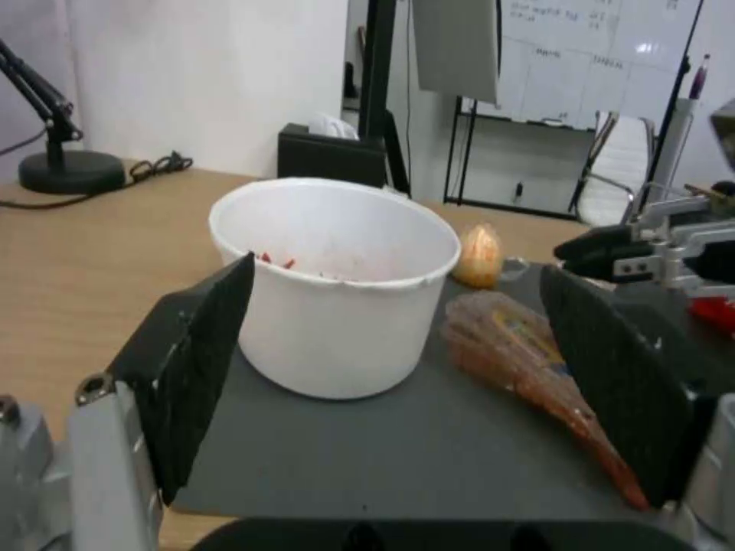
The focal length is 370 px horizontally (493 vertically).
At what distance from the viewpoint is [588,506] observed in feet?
0.862

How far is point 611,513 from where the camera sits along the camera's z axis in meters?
0.259

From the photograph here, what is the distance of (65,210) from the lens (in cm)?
53.9

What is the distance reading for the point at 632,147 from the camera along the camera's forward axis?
2.430 metres

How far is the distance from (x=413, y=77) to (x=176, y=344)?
9.878 feet

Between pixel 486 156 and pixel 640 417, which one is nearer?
pixel 640 417

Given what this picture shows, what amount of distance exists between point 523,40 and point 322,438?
2978 mm

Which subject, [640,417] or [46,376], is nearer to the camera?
[640,417]

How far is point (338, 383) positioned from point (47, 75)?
0.798 m

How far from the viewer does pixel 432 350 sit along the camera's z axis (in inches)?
15.16

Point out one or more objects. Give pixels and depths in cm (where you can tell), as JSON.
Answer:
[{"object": "clear plastic tray", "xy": [527, 353]}, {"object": "white bowl", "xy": [338, 305], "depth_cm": 26.4}]

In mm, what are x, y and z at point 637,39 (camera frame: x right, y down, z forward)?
(1987, -1311, 2697)

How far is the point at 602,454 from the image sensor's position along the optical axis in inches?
11.19

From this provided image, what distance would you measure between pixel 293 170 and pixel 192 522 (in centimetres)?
53.9

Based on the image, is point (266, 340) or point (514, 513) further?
point (266, 340)

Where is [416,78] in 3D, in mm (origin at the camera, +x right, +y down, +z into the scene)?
(378, -1144, 2839)

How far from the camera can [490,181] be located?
315.6 centimetres

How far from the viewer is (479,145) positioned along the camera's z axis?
3.052 metres
